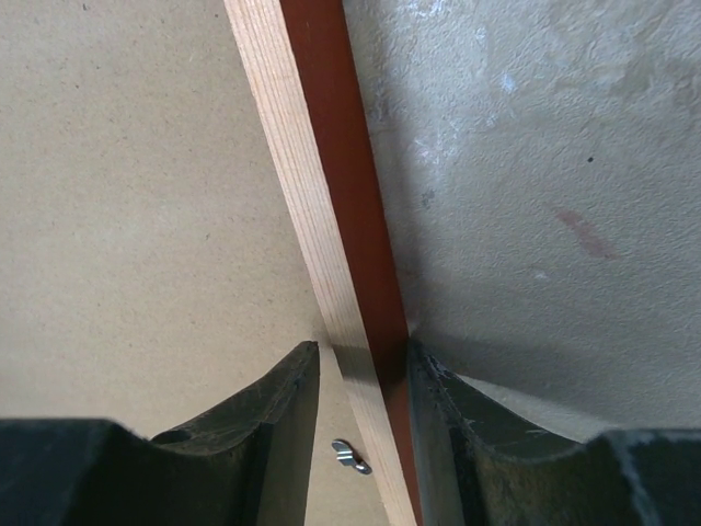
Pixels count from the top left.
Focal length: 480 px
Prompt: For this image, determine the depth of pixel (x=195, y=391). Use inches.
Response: 9.0 in or so.

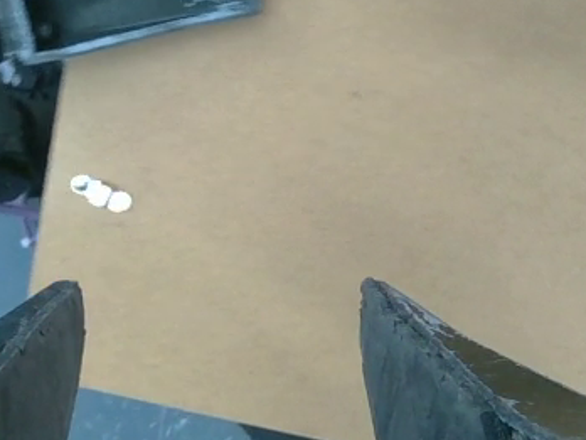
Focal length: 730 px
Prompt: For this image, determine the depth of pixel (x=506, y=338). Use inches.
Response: 12.4 in or so.

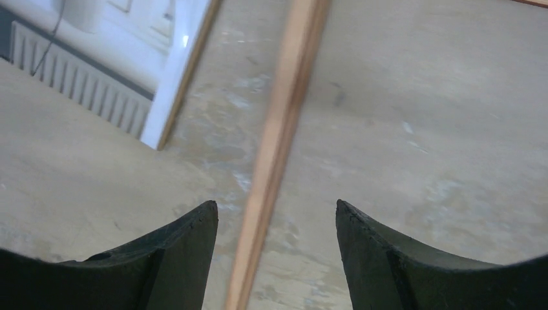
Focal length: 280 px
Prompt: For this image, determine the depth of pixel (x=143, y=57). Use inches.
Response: 8.7 in or so.

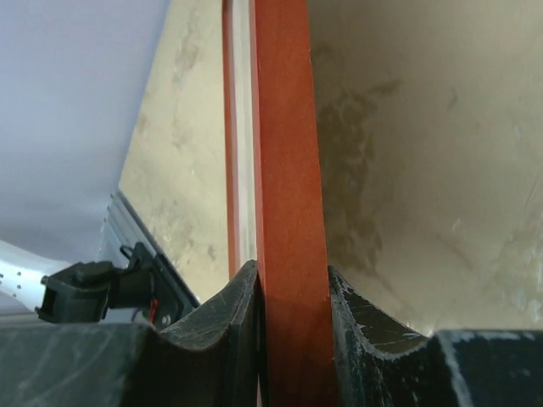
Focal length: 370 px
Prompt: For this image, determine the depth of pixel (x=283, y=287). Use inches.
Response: 4.5 in or so.

